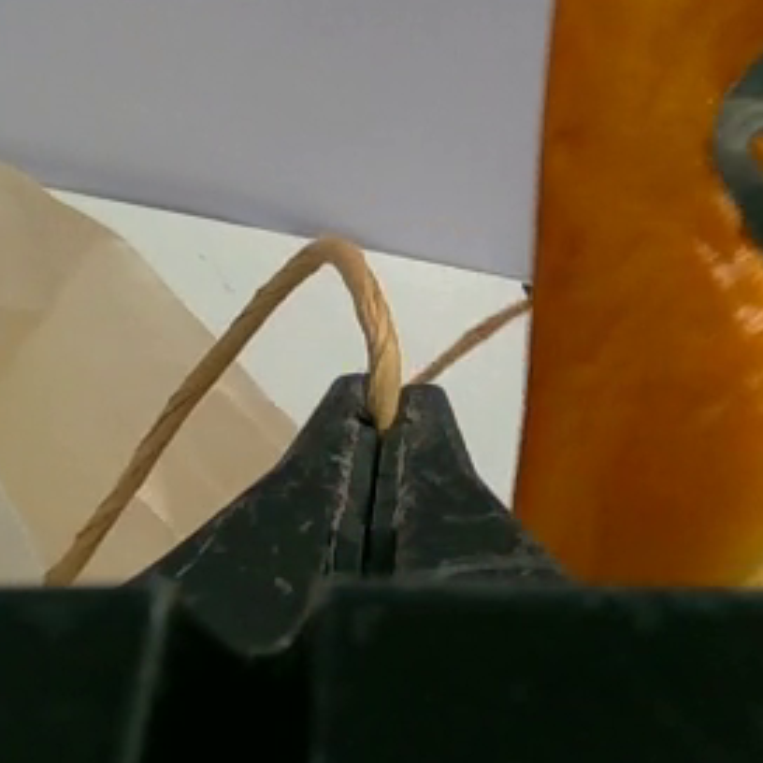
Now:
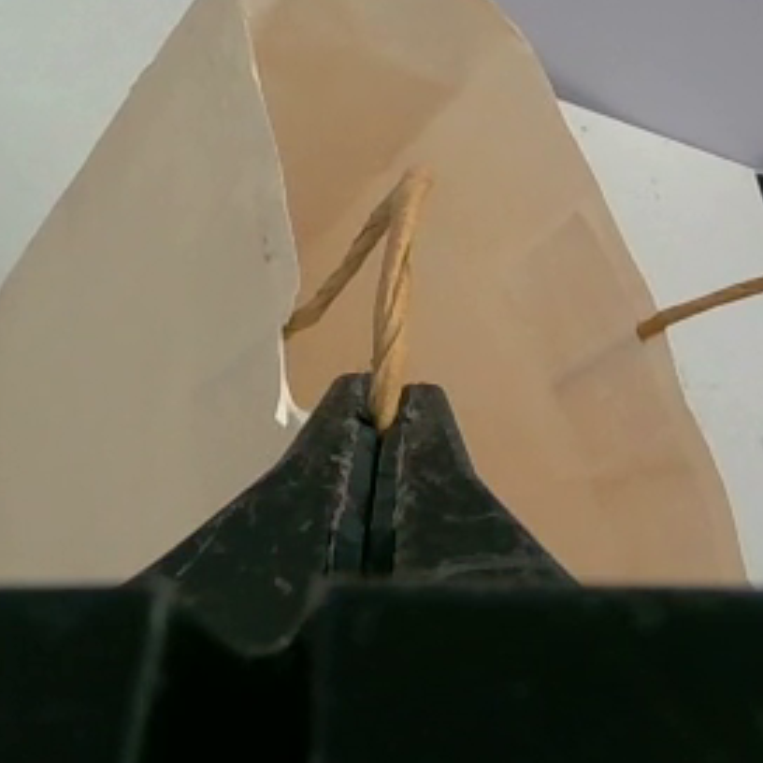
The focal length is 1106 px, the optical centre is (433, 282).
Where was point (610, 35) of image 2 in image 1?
[357, 171]
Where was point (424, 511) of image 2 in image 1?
on the gripper
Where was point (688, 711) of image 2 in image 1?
on the gripper
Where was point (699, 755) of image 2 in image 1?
on the gripper
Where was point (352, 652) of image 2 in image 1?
on the gripper
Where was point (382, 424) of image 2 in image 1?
on the gripper
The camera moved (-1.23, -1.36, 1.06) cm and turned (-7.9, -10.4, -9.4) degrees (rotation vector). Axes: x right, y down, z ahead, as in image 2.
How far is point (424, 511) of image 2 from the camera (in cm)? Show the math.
Match in image 1: it moves with the camera, so can't triangulate
Depth by eye ≈ 9.7 cm
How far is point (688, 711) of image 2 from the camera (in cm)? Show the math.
Match in image 1: it moves with the camera, so can't triangulate
Depth by eye ≈ 3.2 cm
